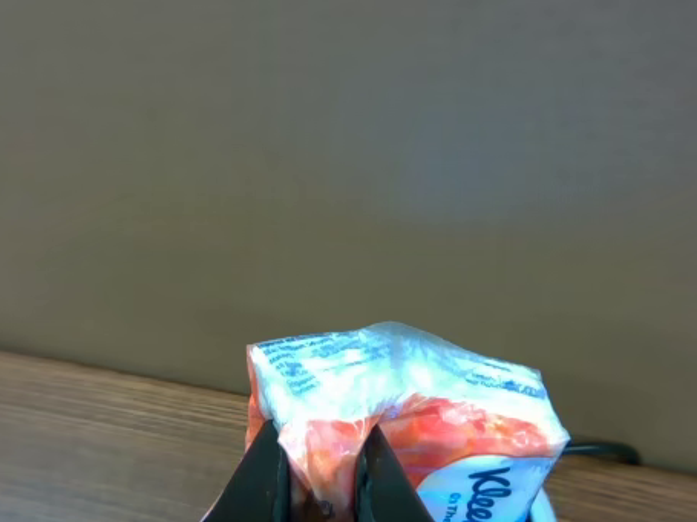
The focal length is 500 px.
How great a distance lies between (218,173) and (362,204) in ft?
0.193

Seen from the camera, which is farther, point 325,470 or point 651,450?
point 651,450

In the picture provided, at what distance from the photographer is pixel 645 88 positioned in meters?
0.150

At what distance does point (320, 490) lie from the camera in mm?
73

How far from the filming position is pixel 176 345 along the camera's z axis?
0.267 metres

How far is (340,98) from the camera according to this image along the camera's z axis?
0.169 meters

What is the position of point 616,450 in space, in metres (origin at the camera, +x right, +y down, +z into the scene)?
(0.133, 0.094, 0.251)

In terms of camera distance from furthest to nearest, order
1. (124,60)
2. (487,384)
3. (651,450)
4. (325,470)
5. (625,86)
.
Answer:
(651,450)
(124,60)
(625,86)
(487,384)
(325,470)

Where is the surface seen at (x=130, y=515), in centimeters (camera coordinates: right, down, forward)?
(-10.1, 11.8, 22.3)

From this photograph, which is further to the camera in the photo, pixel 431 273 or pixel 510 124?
pixel 431 273

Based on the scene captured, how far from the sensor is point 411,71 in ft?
0.523

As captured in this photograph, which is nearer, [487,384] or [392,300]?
[487,384]

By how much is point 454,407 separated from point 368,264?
4.65 inches

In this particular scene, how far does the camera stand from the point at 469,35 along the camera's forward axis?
15.0 centimetres

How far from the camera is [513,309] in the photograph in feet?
0.688

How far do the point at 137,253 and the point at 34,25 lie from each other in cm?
10.1

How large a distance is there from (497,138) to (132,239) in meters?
0.164

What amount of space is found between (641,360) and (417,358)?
159 millimetres

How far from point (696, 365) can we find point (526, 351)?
0.066m

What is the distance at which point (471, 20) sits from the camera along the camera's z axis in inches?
5.82

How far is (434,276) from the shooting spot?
0.207 metres

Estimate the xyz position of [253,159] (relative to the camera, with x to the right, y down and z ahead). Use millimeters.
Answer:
(-37, -39, 190)

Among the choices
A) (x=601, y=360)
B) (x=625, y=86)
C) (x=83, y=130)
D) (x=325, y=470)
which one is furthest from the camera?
(x=601, y=360)
